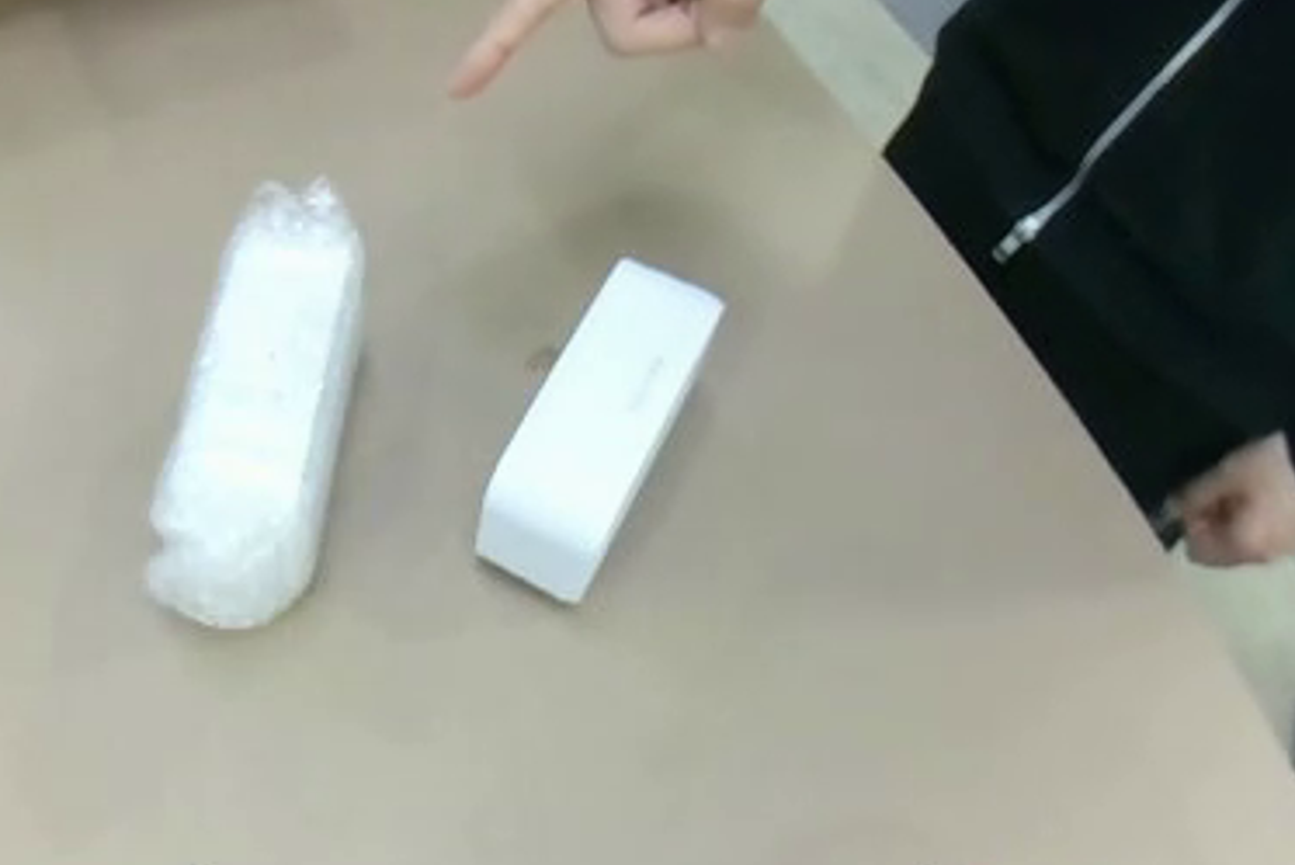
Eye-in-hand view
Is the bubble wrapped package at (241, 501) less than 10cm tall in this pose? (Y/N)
Y.
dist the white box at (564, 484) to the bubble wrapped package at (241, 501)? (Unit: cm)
Just about 11.7cm.
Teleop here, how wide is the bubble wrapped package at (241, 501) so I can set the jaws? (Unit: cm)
About 6.0cm, judging by the image.
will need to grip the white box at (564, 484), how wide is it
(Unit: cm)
About 5.0cm.
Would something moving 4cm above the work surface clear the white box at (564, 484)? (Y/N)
N.
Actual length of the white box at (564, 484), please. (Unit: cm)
My estimate is 13.7cm.
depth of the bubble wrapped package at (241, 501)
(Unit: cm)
43.5cm.
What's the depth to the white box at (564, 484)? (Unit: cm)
Its depth is about 45.9cm.
